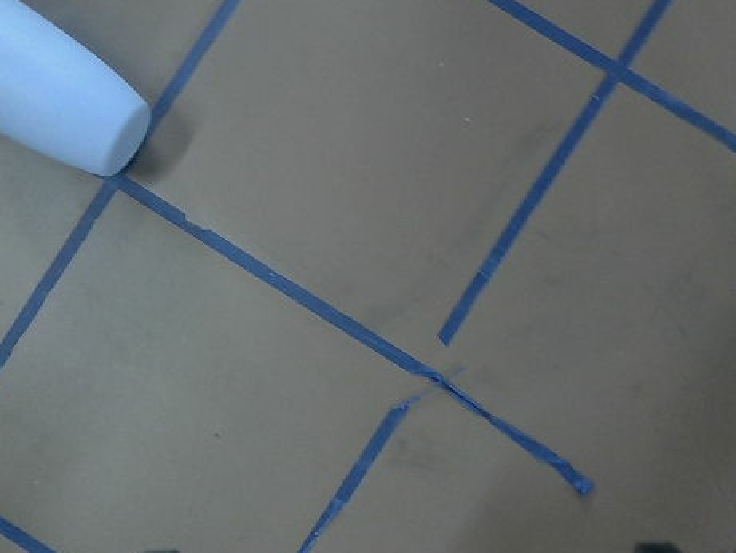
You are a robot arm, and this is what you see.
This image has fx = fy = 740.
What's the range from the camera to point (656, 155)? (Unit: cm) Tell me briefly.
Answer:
Roughly 50.0 centimetres from the viewpoint.
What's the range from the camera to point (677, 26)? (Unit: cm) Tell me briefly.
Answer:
Roughly 50.3 centimetres from the viewpoint.
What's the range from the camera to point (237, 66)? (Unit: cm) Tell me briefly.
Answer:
Roughly 50.2 centimetres from the viewpoint.
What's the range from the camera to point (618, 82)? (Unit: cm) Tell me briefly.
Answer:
Roughly 50.2 centimetres from the viewpoint.
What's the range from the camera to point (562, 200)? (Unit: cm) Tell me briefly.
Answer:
Roughly 49.9 centimetres from the viewpoint.
